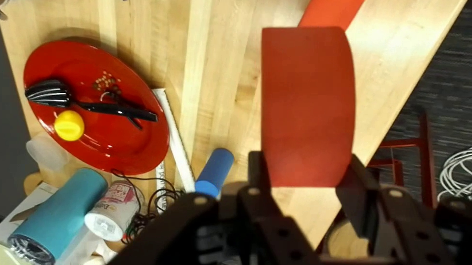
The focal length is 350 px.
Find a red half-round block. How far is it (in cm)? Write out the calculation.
Pixel: (308, 108)
Edge pixels: (308, 27), (308, 187)
Size in the image = 187 - 27 = 160 px
Physical size ~ 7.4 cm
Distance from the camera = focal length * physical size / size in the image = 350 * 7.4 / 160 = 16.2 cm
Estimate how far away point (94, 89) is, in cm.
56.5
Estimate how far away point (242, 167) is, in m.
0.586
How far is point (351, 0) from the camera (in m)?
0.273
